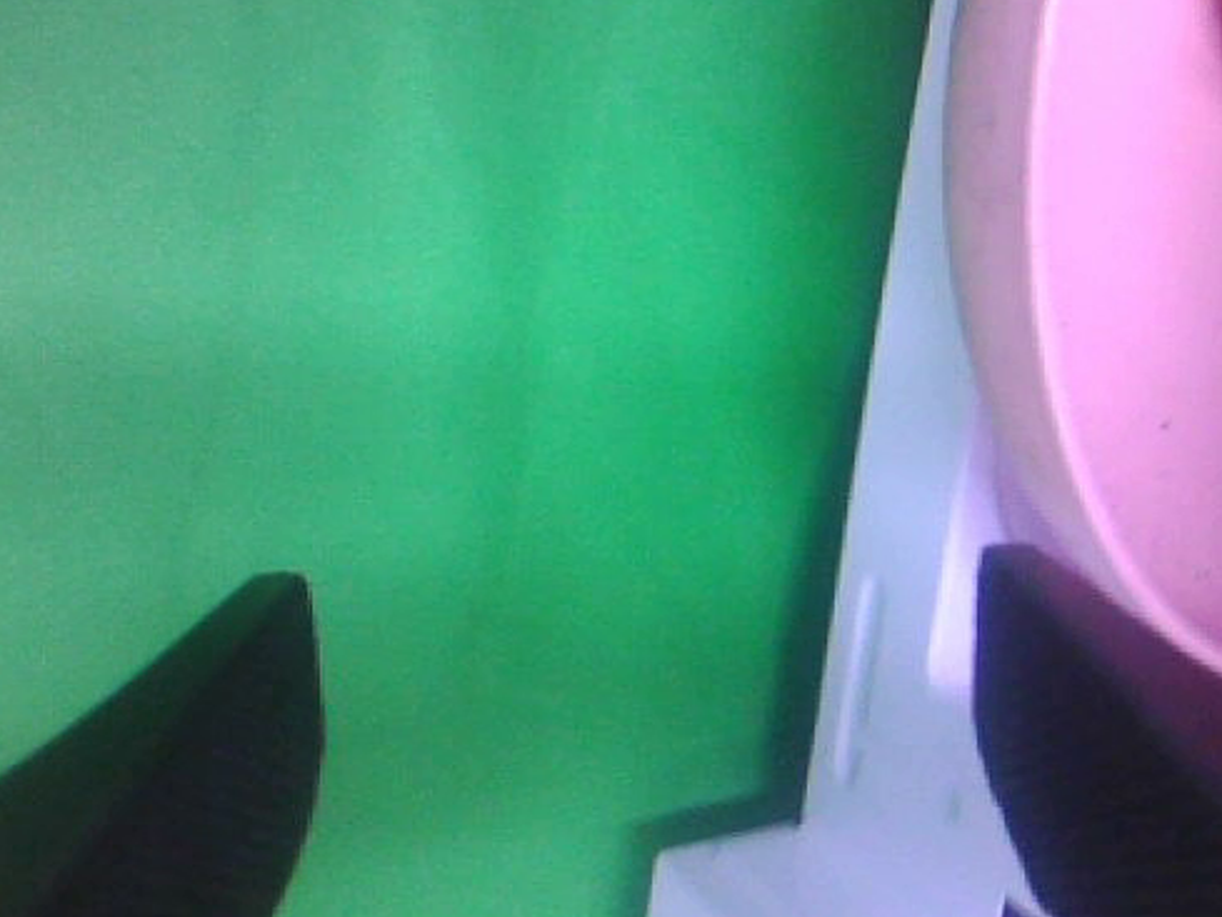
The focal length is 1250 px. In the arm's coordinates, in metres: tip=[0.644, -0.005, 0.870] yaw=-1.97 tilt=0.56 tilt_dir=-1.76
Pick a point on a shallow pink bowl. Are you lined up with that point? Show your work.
Shallow pink bowl: pixel (1200, 308)
Where the gripper would land: (288, 372)
Gap right in the image ≈ 0.151 m
Gap up in the image ≈ 0.006 m
Image right, in the arm's axes = (cos(yaw), sin(yaw)) = (cos(-1.97), sin(-1.97)) = (-0.389, -0.921)
Image up, in the arm's axes = (-sin(yaw), cos(yaw)) = (0.921, -0.389)
Move = gap right × image right + gap up × image up = 0.151 × (-0.389, -0.921) + 0.006 × (0.921, -0.389) = (-0.053, -0.141) m
Target = tip + move = (0.644, -0.005) + (-0.053, -0.141) = (0.591, -0.146) m
Distance to move = √((-0.053)² + (-0.141)²) = 0.151 m
Lined up (within 0.02 m)? 0.151 ≥ 0.02, so no
